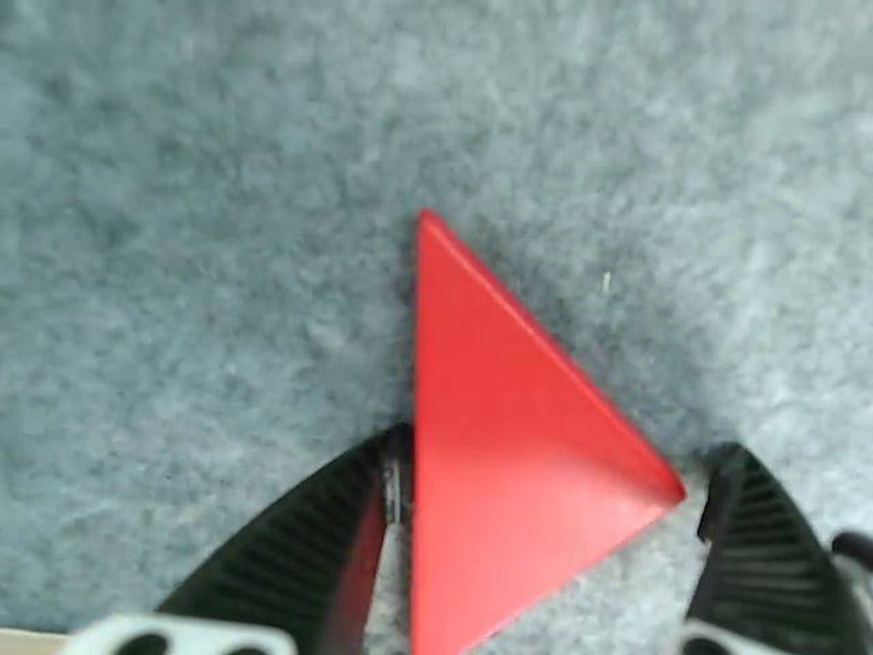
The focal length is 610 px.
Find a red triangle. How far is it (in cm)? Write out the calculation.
Location: (538, 481)
Edges: (416, 433), (640, 436)
Size in pixels = √((640 - 416)² + (436 - 433)²) = 224 px
Physical size ≈ 3.8 cm
Distance = focal length × physical size / size in pixels = 610 × 3.8 / 224 = 10.3 cm
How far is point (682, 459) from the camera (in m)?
0.12
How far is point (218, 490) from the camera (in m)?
0.12
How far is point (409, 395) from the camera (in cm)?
11.3
